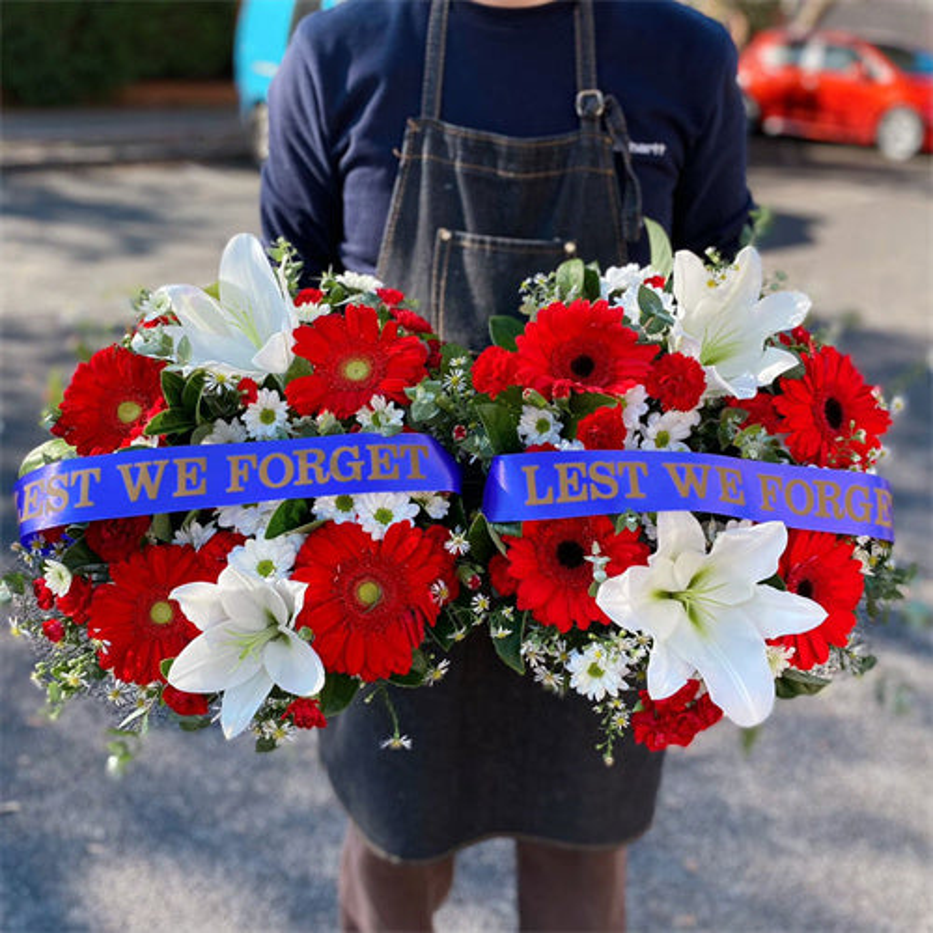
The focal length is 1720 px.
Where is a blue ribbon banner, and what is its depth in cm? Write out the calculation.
Position in the image: (226, 478)
Edge pixels: (13, 493), (450, 459)
Apparent size = √((450 - 13)² + (493 - 459)²) = 438 px
Physical size ≈ 31.0 cm
Distance from the camera = focal length · physical size / apparent size = 1720 · 31.0 / 438 = 121.7 cm
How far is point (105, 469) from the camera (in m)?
1.22
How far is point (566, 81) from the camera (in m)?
1.50
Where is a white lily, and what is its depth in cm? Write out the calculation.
Position in the image: (711, 612)
Edge pixels: (657, 517), (773, 704)
Apparent size = √((773 - 657)² + (704 - 517)²) = 220 px
Physical size ≈ 15.0 cm
Distance from the camera = focal length · physical size / apparent size = 1720 · 15.0 / 220 = 117.3 cm
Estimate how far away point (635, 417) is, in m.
1.24
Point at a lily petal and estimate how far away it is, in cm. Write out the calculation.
Position in the image: (784, 612)
Edge pixels: (749, 607), (825, 616)
Apparent size = √((825 - 749)² + (616 - 607)²) = 77 px
Physical size ≈ 5.3 cm
Distance from the camera = focal length · physical size / apparent size = 1720 · 5.3 / 77 = 118.4 cm
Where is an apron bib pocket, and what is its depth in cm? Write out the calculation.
Position in the image: (484, 280)
Edge pixels: (428, 316), (571, 241)
Apparent size = √((571 - 428)² + (316 - 241)²) = 161 px
Physical size ≈ 14.1 cm
Distance from the camera = focal length · physical size / apparent size = 1720 · 14.1 / 161 = 150.6 cm
